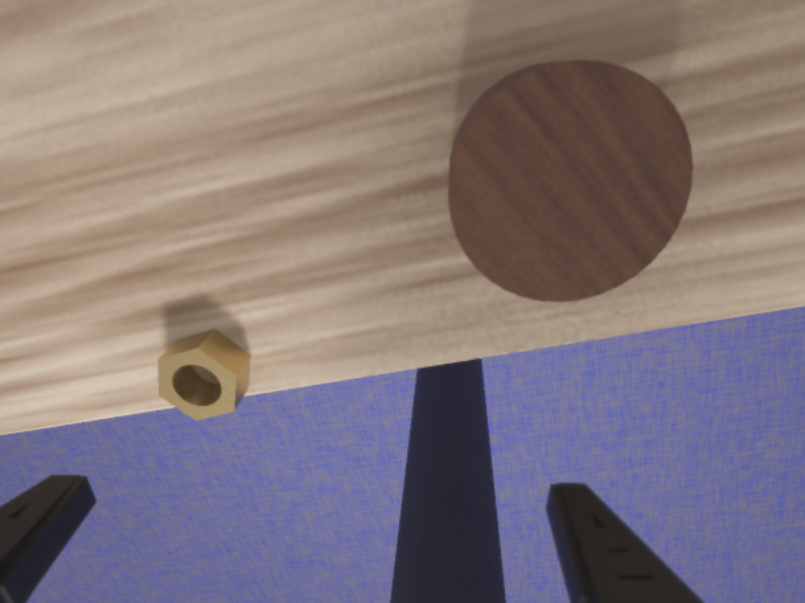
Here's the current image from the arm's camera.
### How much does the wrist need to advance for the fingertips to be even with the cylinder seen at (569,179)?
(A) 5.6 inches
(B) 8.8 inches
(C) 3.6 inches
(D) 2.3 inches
D

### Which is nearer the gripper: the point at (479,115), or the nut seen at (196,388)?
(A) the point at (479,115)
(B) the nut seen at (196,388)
A

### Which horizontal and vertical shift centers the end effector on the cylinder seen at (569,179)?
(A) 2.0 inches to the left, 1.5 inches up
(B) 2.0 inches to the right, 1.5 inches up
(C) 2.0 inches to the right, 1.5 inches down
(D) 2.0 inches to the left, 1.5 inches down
B

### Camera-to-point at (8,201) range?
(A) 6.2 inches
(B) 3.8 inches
A

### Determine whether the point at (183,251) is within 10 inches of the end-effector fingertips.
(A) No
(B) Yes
B

